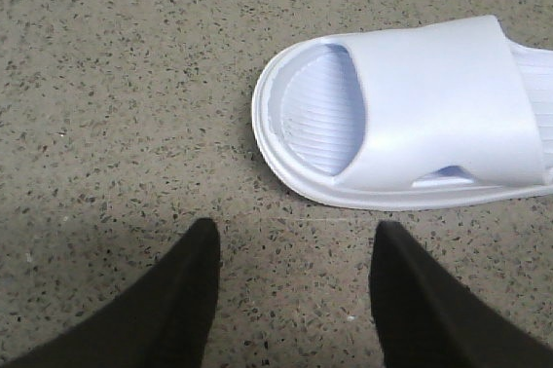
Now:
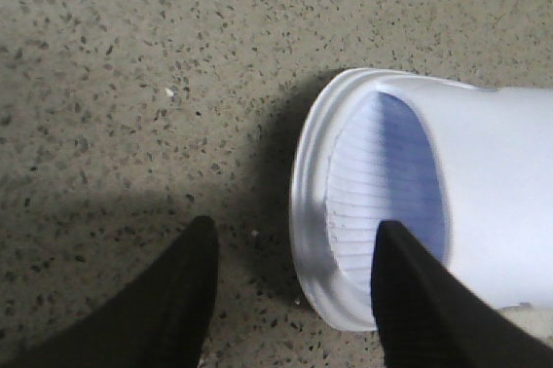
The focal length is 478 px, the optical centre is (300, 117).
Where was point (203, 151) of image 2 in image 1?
[210, 103]
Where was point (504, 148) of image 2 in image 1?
[419, 58]
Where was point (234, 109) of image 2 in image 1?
[230, 77]
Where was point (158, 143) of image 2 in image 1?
[179, 100]
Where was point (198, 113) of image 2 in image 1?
[205, 81]
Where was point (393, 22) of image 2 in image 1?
[360, 9]
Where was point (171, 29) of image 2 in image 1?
[185, 37]
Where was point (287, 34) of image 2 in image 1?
[268, 29]
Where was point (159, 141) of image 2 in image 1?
[180, 99]
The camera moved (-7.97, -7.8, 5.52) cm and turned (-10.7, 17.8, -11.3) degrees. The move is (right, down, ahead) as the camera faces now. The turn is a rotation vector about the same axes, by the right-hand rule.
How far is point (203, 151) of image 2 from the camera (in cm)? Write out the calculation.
Same point in image 1: (210, 103)
Lens distortion: small
Corrected for the turn = (210, 103) rotated by (10.7, -17.8, 11.3) degrees = (51, -32)
Disparity in y = -32 - 151 = -183 px
Pixels from centre = -32 - 117 = -149 px
Depth = (focal length * move down - pixels from centre * move ahead) / disparity = (478 * (-7.8) - (-149) * 5.52) / (-183) = (-3728.4 - (-822.48)) / (-183) = -2905.92 / (-183) = 15.9 cm
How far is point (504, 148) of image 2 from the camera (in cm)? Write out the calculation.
Same point in image 1: (419, 58)
Lens distortion: small
Corrected for the turn = (419, 58) rotated by (10.7, -17.8, 11.3) degrees = (288, -22)
Disparity in x = 288 - 504 = -216 px
Pixels from centre = 288 - 300 = -12 px
Depth = (focal length * move right - pixels from centre * move ahead) / disparity = (478 * (-7.97) - (-12) * 5.52) / (-216) = (-3809.66 - (-66.24)) / (-216) = -3743.42 / (-216) = 17.3 cm
